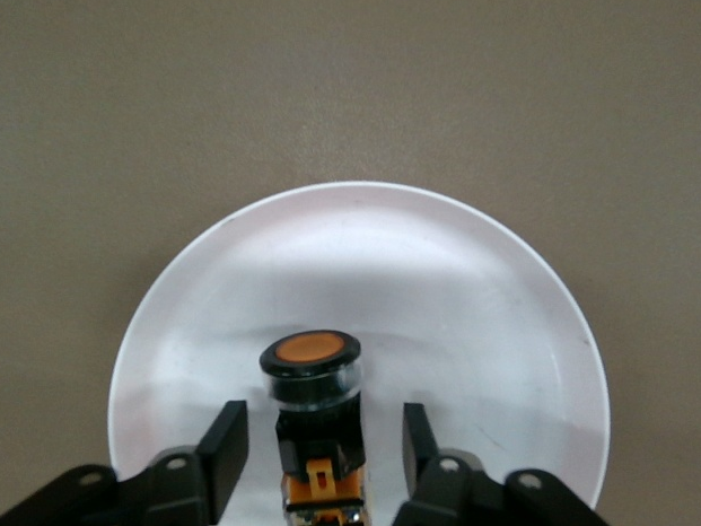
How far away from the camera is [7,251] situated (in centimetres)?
17.9

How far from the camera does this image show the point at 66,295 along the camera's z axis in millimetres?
179

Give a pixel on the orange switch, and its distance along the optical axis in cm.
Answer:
(317, 384), 13.6 cm

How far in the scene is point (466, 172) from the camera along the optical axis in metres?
0.171

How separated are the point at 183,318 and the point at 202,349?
0.046ft

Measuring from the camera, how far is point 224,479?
131 mm

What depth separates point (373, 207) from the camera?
159mm

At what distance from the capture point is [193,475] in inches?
4.34

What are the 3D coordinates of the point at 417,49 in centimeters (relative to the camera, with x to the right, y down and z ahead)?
(2.6, -8.3, 16.8)

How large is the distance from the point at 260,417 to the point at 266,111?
121 millimetres

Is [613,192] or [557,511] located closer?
[557,511]

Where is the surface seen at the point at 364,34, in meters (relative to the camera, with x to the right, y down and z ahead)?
(0.005, -0.088, 0.168)

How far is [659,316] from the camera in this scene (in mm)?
172

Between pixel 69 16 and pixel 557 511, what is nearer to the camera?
pixel 557 511

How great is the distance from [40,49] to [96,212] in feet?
0.219

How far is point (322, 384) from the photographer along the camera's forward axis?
136mm

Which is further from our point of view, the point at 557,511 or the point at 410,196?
the point at 410,196

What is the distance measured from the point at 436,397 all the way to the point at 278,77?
0.140 m
